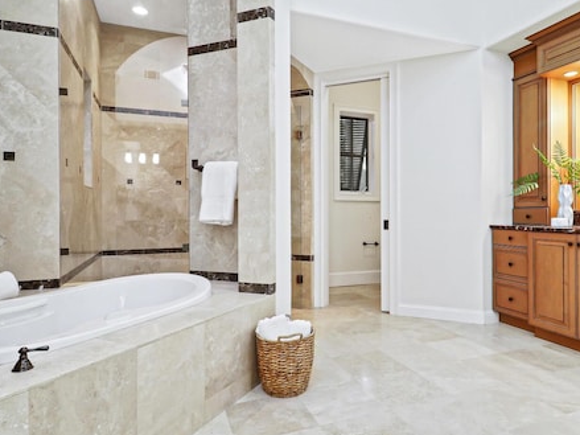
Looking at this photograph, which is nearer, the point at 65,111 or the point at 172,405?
the point at 172,405

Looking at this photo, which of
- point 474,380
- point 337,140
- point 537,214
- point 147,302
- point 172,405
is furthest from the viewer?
point 337,140

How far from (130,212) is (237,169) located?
7.25 feet

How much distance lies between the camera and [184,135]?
14.9 ft

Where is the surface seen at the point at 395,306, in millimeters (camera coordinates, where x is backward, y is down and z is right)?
(-4004, 853, 1030)

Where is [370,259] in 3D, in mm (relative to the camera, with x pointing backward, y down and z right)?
(-5746, 581, 1125)

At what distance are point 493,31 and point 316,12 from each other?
159cm

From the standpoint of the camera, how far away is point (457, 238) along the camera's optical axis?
3.67 meters

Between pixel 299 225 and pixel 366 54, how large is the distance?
1.75 metres

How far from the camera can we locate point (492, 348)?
2937mm

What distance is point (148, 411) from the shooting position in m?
1.68

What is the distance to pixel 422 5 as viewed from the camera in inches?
133

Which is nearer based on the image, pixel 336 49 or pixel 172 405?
pixel 172 405

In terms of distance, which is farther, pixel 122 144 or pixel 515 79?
pixel 122 144

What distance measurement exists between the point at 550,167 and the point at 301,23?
229cm

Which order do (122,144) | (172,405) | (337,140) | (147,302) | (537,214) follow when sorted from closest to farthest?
1. (172,405)
2. (147,302)
3. (537,214)
4. (122,144)
5. (337,140)

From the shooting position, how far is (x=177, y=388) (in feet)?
5.98

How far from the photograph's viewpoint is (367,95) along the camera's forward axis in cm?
562

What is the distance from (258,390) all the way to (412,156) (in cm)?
257

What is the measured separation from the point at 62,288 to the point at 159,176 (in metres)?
2.13

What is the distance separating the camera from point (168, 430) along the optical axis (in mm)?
1777

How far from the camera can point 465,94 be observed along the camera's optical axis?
11.9 feet

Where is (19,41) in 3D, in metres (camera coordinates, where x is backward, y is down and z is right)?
(-2.61, -1.02, -1.55)
